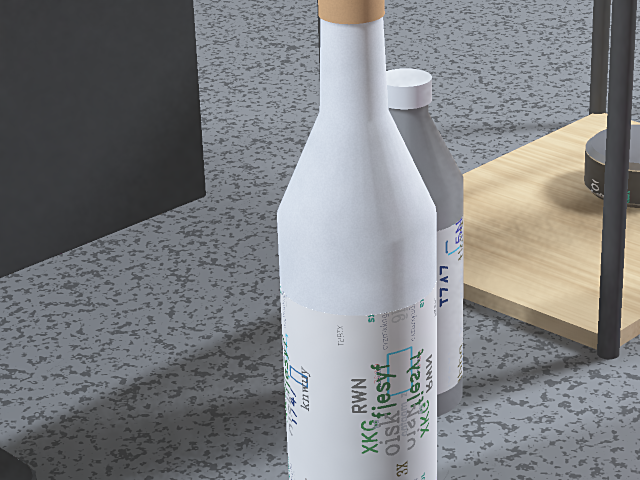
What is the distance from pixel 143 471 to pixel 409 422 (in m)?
0.20

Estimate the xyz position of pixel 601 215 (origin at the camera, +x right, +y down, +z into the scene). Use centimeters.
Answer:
(20.2, -1.8, 120.9)

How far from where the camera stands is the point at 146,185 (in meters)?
1.02

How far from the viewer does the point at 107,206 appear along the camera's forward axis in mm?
1001

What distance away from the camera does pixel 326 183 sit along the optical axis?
77.2 centimetres

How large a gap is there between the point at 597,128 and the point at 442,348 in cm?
44.7

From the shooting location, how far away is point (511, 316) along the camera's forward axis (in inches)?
43.23

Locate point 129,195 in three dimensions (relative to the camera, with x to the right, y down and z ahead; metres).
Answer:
(-0.114, -0.027, 1.010)

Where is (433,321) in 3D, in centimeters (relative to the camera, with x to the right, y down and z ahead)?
(5.5, 3.9, 81.5)

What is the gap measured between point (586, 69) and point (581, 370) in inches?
21.70

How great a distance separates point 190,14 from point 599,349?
32.4 cm

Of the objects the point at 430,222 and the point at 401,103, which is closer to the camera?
the point at 430,222

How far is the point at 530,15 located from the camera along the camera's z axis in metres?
1.67

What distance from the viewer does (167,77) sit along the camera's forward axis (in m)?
1.00

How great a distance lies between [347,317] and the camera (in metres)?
0.79

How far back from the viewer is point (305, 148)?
30.99 inches

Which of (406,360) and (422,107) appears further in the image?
(422,107)

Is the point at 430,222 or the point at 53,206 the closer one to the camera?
the point at 430,222

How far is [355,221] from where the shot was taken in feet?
2.52

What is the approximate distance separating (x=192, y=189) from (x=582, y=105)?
50.6cm
